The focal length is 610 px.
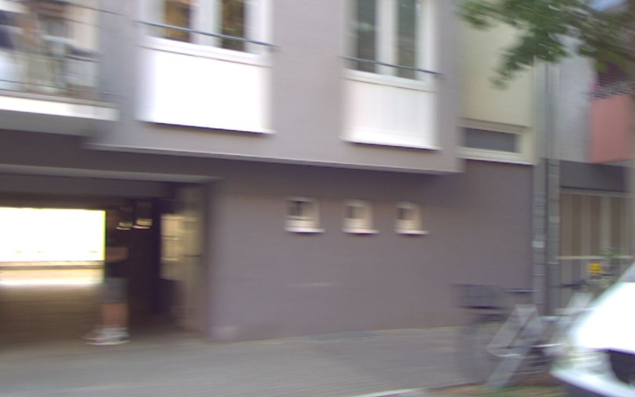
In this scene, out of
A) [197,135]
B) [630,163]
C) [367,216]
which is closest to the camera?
[630,163]

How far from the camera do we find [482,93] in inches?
397

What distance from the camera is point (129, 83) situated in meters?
7.14

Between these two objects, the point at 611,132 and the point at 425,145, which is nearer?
the point at 425,145

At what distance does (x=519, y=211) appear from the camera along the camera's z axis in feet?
33.9

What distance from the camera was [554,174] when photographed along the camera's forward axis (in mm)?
10778

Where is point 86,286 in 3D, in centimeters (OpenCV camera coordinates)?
(-577, 214, 1585)

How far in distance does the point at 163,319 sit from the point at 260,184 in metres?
3.06

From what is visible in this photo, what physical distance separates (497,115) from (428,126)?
192 cm

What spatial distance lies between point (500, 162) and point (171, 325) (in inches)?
232

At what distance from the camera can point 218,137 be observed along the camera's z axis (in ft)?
24.9

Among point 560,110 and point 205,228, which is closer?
point 205,228

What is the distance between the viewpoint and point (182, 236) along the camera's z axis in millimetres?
9604

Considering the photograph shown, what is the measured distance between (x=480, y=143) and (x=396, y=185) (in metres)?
2.04

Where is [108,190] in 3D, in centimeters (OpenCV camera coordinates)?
(-398, -12, 1214)

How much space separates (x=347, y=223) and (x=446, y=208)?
1744mm

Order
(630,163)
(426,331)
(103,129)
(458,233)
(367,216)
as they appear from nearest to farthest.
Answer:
(630,163) → (103,129) → (426,331) → (367,216) → (458,233)

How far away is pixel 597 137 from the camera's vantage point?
10877mm

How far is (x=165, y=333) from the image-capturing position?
8484 mm

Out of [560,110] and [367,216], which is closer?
[367,216]

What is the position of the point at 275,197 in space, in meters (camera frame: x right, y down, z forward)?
(-0.56, -0.01, 8.40)

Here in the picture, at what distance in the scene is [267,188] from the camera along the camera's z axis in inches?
329

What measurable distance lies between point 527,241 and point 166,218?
6189 millimetres
